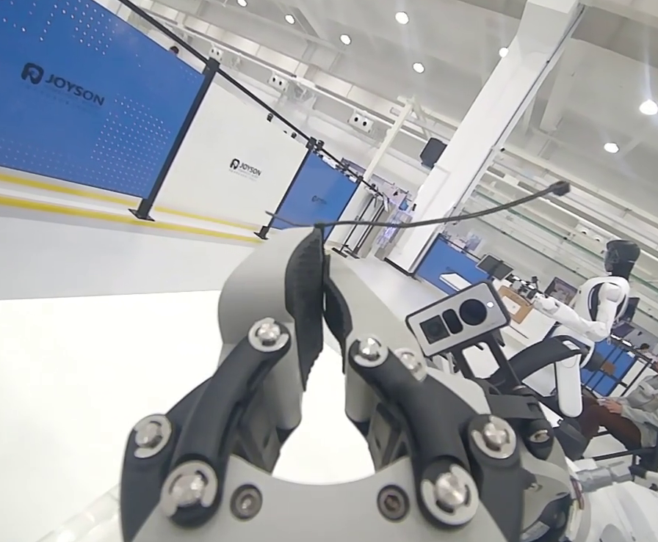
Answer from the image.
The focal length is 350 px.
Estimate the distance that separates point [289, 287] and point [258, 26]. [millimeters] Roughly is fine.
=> Around 7057 mm.
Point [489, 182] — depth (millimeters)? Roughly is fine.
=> Around 5799 mm.
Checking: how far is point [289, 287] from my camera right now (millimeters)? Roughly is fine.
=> Around 106 mm.
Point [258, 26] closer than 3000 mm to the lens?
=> No.
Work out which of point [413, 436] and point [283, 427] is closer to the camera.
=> Point [413, 436].
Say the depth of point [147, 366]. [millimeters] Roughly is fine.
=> Around 407 mm.
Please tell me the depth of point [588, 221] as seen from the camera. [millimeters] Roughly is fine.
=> Around 5224 mm.
